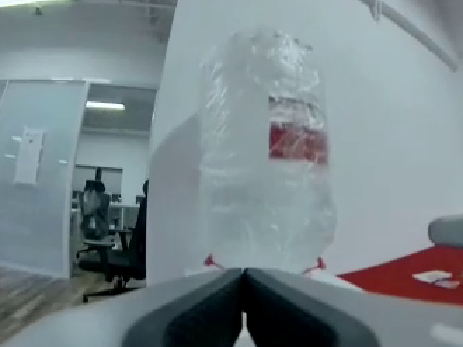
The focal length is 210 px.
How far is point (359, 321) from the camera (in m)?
0.052
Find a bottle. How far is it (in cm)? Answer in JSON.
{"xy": [265, 198], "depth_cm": 29.2}
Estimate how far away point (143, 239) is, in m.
1.587
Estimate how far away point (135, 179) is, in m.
4.976
